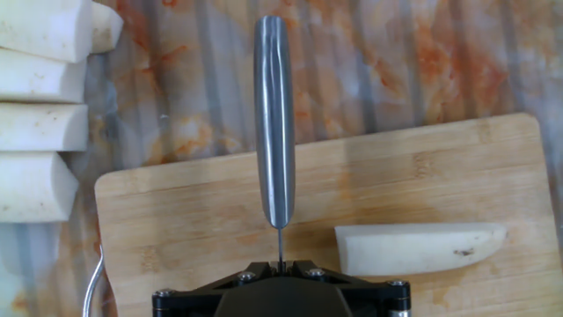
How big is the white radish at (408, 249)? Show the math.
Real size ≈ 11.3 cm
Opposite edges: (338, 251), (499, 247)
Size in pixels = √((499 - 338)² + (251 - 247)²) = 161 px
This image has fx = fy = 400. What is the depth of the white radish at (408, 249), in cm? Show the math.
Distance from the camera = focal length × real size / size in pixels = 400 × 11.3 / 161 = 28.1 cm
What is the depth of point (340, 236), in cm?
27.3
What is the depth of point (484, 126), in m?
0.301
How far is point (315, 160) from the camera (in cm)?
29.8
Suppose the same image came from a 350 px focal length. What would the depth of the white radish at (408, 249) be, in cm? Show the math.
Distance from the camera = focal length × real size / size in pixels = 350 × 11.3 / 161 = 24.6 cm
